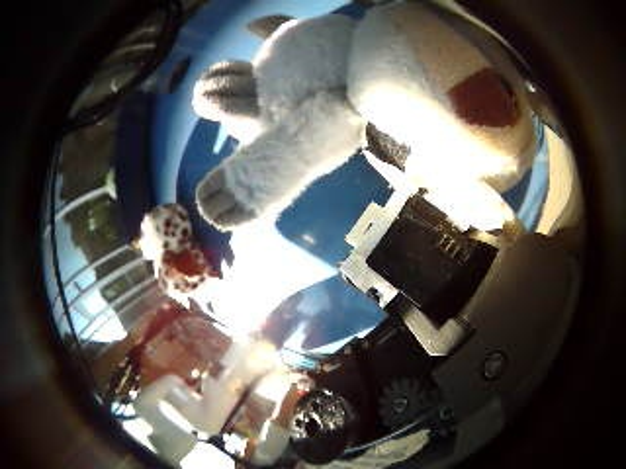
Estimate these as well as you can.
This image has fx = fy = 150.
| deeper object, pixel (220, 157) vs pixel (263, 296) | pixel (263, 296) |
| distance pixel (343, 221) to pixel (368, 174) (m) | 0.04 |
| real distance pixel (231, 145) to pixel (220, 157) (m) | 0.02 |
